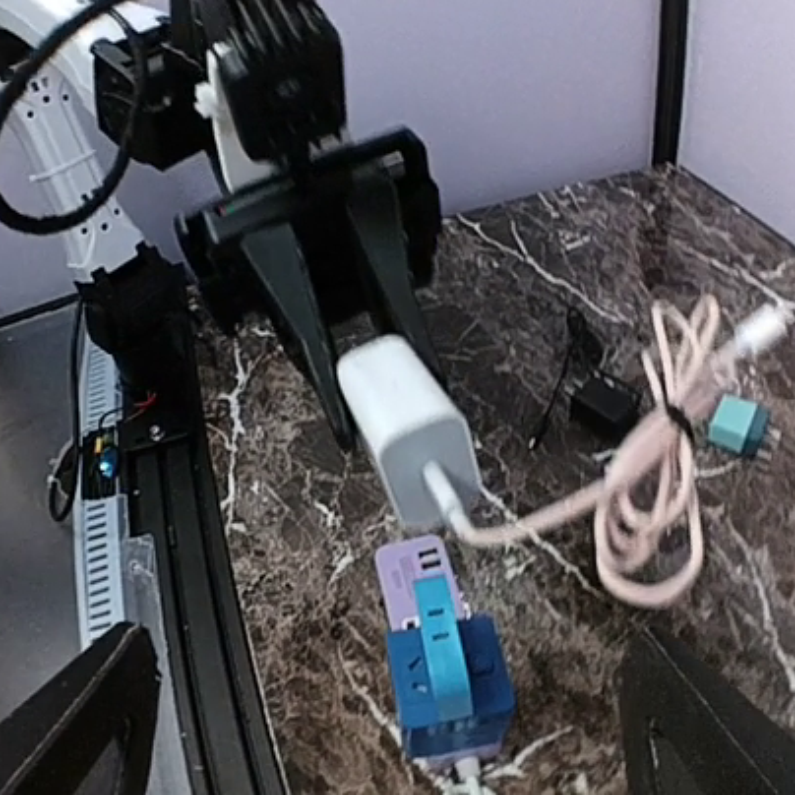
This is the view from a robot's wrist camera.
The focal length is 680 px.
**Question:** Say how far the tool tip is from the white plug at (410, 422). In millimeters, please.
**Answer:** 91 mm

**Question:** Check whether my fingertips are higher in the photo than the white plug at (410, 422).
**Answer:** no

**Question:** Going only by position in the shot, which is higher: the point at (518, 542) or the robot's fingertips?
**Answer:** the point at (518, 542)

